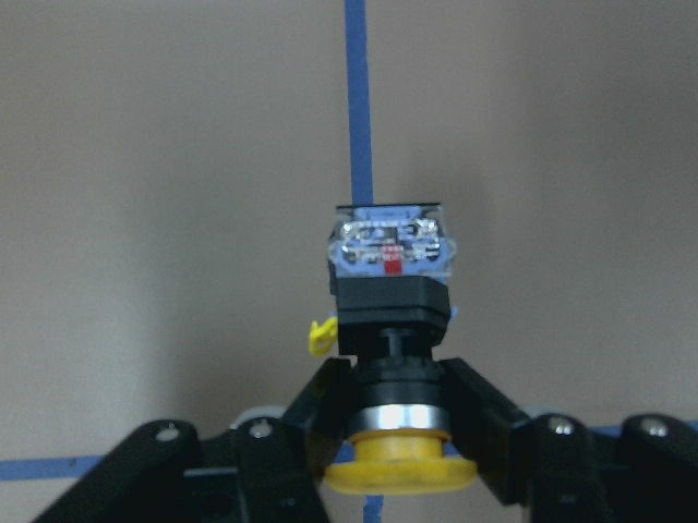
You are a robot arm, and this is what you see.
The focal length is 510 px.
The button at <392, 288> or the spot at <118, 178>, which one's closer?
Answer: Looking at the spot at <118, 178> and the button at <392, 288>, the camera sits closer to the button at <392, 288>.
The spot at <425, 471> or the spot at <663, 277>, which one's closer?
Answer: Looking at the spot at <663, 277> and the spot at <425, 471>, the camera sits closer to the spot at <425, 471>.
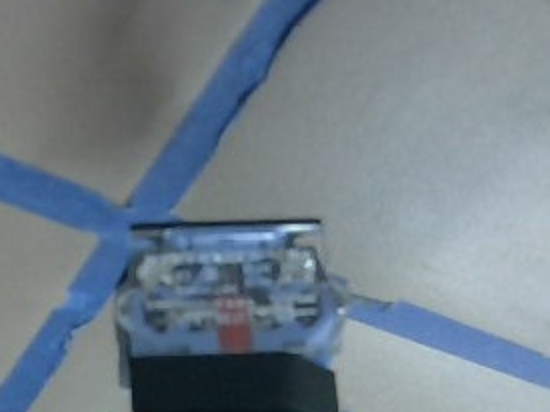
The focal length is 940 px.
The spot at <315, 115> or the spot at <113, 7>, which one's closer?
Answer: Looking at the spot at <113, 7> and the spot at <315, 115>, the camera sits closer to the spot at <113, 7>.
